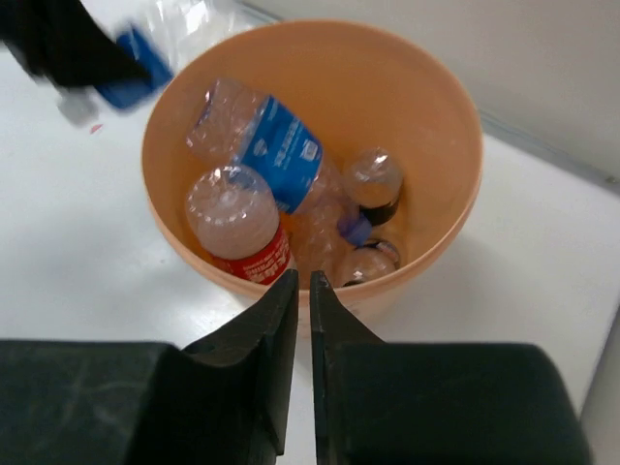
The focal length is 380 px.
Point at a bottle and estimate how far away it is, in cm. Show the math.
Pixel: (233, 217)
Opposite edges: (203, 245), (276, 208)
Apparent size = √((276 - 203)² + (245 - 208)²) = 82 px
Real size ≈ 5.7 cm
Distance from the camera = focal length · real size / apparent size = 380 · 5.7 / 82 = 26.4 cm
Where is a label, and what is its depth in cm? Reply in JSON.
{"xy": [283, 150], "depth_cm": 31.7}
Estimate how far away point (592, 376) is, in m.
0.41
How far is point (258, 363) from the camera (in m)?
0.08
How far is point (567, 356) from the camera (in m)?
0.42
